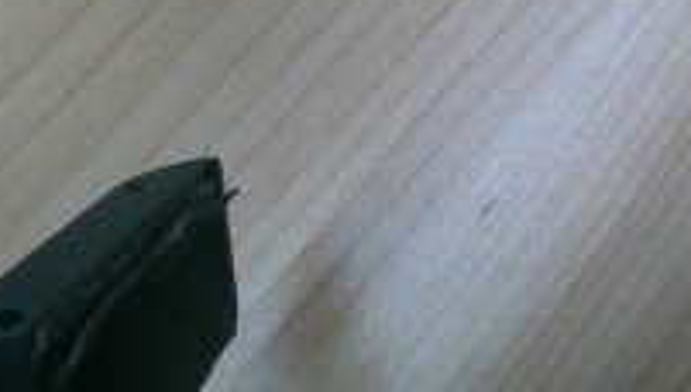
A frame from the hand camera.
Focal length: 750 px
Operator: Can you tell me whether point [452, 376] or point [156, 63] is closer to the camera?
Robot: point [452, 376]
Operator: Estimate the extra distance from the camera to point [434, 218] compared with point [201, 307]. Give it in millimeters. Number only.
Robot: 36
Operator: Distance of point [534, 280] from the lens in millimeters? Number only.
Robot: 119
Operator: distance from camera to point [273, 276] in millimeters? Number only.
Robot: 129
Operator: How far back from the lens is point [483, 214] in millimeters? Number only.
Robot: 123
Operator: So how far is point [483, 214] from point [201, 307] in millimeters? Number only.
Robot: 53
